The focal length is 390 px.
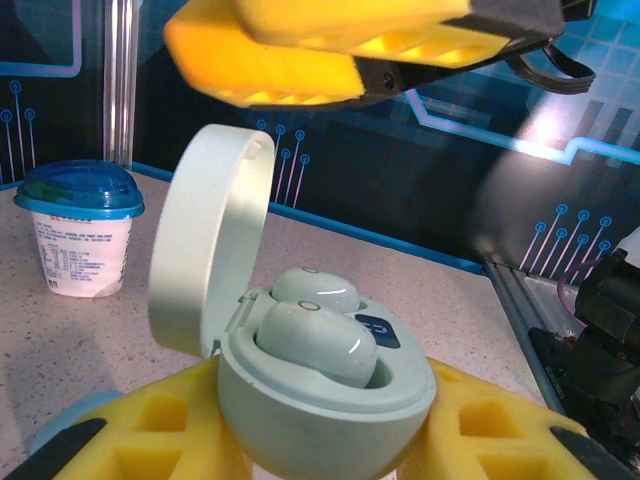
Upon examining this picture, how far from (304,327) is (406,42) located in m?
0.059

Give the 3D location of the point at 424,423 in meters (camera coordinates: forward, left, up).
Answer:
(0.063, -0.017, -0.030)

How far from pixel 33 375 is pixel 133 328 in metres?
0.081

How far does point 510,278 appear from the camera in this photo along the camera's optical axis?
649 mm

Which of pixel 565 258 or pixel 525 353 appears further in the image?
pixel 565 258

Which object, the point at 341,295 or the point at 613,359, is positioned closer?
the point at 341,295

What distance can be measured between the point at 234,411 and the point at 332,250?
20.97 inches

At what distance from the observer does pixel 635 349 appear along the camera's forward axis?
0.335 meters

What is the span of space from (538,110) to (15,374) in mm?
713

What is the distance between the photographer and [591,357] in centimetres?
37.9

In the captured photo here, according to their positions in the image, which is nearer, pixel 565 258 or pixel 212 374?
pixel 212 374

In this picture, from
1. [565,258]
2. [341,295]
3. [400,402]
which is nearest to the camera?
[400,402]

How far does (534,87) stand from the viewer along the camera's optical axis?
0.592 metres

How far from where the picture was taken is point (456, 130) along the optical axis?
2.089 ft

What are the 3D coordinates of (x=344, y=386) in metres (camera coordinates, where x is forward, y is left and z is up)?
(0.057, -0.004, -0.022)

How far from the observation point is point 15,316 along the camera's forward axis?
0.326 m

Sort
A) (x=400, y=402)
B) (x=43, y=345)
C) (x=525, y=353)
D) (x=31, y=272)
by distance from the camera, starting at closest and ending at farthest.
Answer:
(x=400, y=402) → (x=43, y=345) → (x=31, y=272) → (x=525, y=353)

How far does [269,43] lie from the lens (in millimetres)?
68

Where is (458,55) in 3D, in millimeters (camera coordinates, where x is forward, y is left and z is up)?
(91, -33, 43)

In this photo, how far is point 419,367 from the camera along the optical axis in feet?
0.223

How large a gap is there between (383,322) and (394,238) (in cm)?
64.9

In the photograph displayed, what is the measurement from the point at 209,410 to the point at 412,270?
0.556m

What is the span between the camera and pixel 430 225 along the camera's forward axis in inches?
27.59
